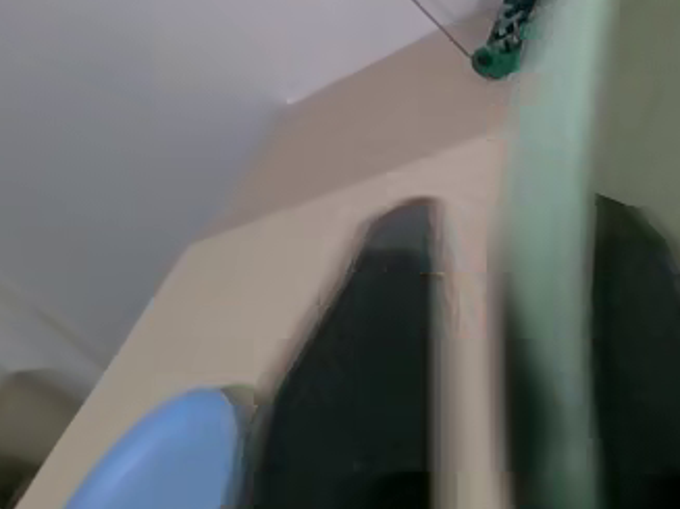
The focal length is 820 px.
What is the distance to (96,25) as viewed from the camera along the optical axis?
0.906 meters

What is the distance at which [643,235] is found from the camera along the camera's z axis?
0.073m

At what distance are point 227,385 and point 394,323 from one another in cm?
51.4

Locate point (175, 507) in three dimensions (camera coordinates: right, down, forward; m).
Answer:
(-0.094, 0.147, 0.505)

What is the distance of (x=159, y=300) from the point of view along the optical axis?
0.791m

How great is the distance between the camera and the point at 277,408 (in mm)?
70

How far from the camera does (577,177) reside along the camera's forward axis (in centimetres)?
7.0

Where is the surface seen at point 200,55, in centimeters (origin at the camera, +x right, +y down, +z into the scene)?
(-14.9, -21.5, 88.4)

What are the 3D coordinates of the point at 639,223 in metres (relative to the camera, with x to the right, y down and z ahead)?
(0.028, -0.003, 0.074)

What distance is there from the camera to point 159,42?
892 millimetres

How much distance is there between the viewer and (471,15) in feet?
2.224

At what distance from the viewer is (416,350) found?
0.227 feet

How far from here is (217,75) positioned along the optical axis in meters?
0.903
